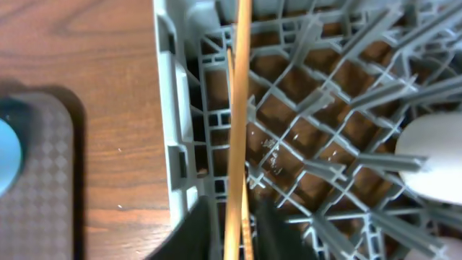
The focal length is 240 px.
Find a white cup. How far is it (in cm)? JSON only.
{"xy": [433, 166], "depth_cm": 16.8}
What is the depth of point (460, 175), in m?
0.153
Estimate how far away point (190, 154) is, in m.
0.181
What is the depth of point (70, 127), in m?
0.261
